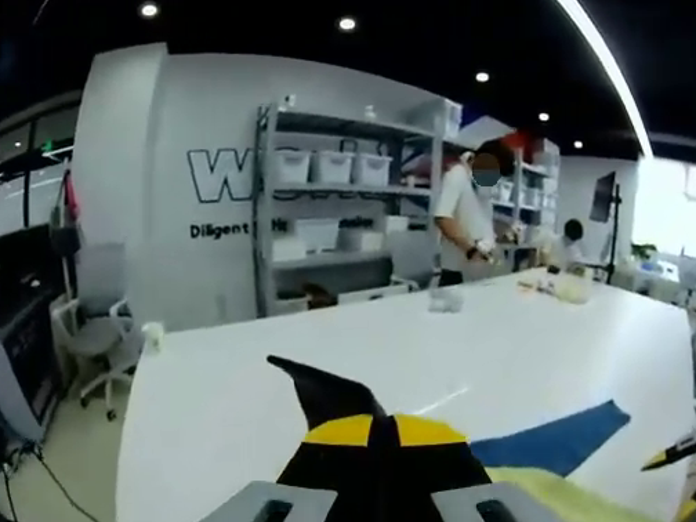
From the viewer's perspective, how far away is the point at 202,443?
400 millimetres

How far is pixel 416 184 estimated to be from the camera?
2918 mm

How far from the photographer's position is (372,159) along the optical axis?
2.25m

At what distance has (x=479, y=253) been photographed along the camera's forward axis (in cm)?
134.6

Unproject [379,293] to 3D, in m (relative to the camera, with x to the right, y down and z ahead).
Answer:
(0.149, 0.156, 1.401)

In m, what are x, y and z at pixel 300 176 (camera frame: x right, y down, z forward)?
(-0.355, -0.615, 2.057)

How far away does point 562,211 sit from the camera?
4.60 metres

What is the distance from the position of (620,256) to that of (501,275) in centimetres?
225.9

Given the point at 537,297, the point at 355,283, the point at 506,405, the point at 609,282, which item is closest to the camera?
the point at 506,405

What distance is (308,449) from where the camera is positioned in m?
0.08

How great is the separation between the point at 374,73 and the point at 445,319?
287.8cm

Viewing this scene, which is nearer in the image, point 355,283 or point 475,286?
point 475,286

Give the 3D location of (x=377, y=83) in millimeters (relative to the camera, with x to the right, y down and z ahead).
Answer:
(258, -1948, 2784)

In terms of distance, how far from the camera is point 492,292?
1.27 meters

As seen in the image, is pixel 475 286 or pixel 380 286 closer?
pixel 475 286

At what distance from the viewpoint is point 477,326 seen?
0.89 meters

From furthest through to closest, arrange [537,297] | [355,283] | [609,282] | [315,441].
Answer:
[355,283] > [609,282] > [537,297] > [315,441]

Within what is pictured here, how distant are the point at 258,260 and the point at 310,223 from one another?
55.5 cm

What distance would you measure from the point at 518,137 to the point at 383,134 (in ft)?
9.62

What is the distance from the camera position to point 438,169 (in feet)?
8.09

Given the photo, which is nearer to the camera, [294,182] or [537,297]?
[537,297]

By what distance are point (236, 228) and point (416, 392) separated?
2230mm

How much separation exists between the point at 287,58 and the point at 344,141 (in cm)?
105.6
